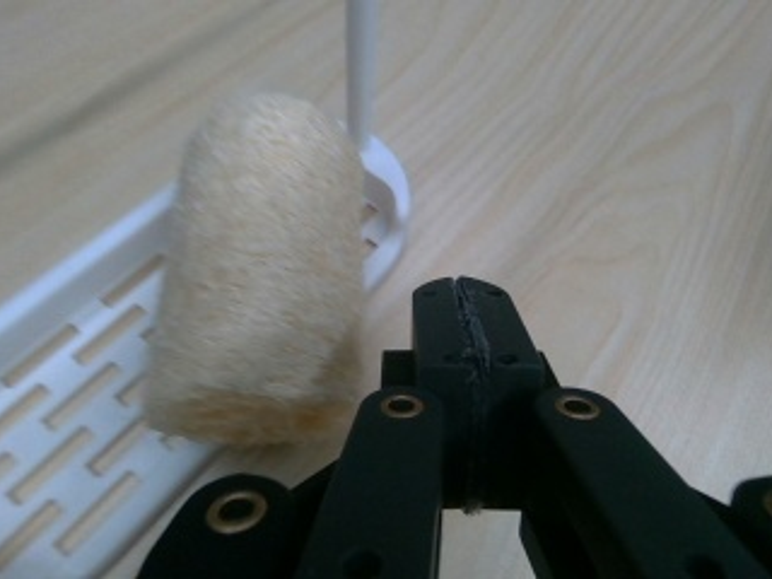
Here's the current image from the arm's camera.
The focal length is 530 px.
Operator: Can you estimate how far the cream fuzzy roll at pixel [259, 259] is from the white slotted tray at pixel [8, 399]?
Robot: 8.5 centimetres
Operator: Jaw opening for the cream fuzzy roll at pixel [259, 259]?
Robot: 4.7 centimetres
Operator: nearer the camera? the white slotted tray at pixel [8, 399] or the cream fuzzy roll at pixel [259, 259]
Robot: the cream fuzzy roll
